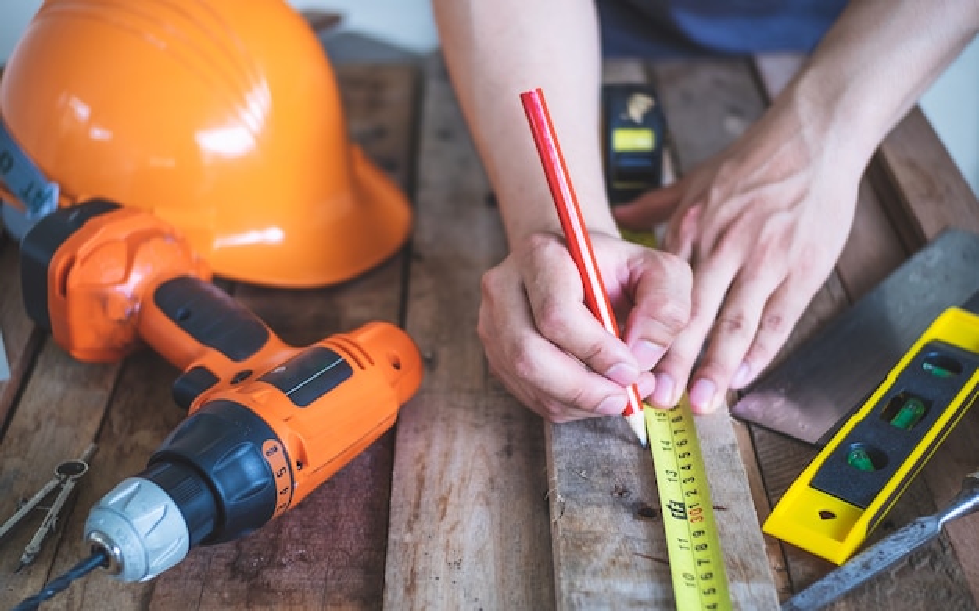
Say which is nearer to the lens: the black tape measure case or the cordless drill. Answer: cordless drill
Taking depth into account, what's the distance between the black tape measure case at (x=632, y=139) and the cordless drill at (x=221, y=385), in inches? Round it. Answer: 11
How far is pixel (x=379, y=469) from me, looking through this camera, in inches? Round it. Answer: 31
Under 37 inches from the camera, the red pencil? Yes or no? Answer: Yes
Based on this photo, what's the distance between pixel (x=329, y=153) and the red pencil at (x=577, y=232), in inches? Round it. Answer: 8
